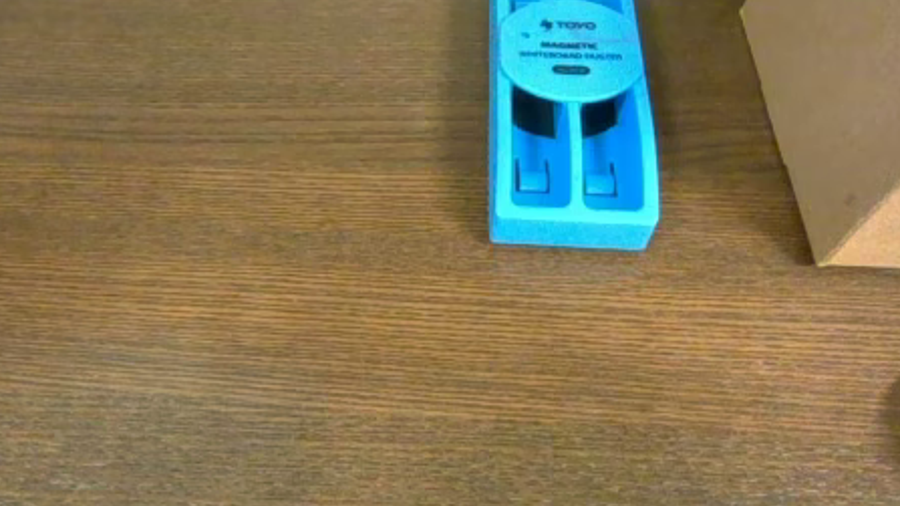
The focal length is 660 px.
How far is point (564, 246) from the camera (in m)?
0.227
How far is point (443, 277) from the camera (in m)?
0.224
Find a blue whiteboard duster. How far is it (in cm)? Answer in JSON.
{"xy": [572, 128], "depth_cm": 22.1}
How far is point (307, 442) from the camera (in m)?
0.198
